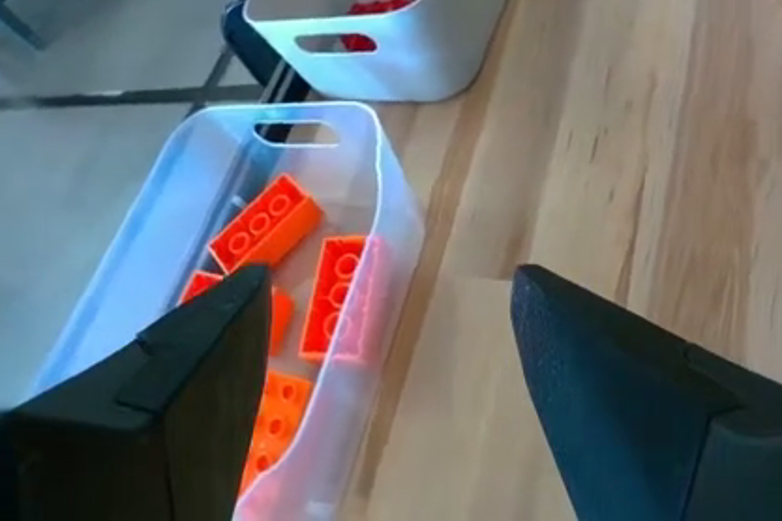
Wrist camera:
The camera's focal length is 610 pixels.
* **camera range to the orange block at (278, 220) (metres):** 0.356
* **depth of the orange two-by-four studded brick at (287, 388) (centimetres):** 28.8
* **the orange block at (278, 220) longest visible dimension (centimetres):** 6.4
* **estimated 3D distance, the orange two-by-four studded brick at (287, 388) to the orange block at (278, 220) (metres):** 0.103
